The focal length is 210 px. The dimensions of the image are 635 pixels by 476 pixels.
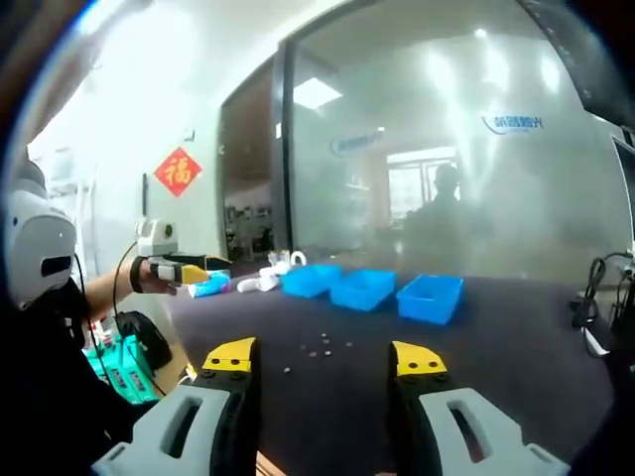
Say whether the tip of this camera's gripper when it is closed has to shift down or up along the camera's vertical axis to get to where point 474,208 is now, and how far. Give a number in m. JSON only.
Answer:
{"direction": "up", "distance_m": 0.171}

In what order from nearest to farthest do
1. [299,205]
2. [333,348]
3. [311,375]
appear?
[311,375]
[333,348]
[299,205]

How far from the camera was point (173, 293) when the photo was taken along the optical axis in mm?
313

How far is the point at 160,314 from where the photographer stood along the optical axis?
1.31 metres

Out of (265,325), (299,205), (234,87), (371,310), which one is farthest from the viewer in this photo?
(234,87)

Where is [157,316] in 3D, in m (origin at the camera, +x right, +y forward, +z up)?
(-1.473, 1.284, -0.623)

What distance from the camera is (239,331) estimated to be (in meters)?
0.38

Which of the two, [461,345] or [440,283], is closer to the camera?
[461,345]

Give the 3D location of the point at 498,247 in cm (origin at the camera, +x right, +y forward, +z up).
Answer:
(54.9, 51.5, -0.9)

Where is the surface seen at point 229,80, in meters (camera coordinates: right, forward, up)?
(-0.954, 1.401, 1.587)

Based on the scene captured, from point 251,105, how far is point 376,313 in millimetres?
1673

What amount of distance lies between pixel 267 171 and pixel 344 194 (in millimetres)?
684

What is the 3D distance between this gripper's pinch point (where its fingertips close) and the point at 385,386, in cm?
16.6

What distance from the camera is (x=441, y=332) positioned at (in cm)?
31.3

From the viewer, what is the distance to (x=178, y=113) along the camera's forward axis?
1.26 meters

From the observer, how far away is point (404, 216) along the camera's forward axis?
0.72 meters

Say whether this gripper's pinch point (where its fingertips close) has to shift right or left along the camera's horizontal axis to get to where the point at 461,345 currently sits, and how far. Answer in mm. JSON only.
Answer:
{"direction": "right", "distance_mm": 203}

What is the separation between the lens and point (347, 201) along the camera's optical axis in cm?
87.3

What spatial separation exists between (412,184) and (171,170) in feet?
5.94

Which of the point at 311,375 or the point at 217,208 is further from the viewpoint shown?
the point at 217,208

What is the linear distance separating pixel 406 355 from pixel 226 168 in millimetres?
1963

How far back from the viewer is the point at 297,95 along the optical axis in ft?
3.14

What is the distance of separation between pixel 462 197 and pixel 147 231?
82.3 cm

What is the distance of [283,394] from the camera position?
8.47 inches

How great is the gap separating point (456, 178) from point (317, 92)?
2.602ft

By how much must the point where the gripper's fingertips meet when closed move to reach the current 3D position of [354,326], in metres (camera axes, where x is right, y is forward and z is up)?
(0.040, 0.259, -0.105)
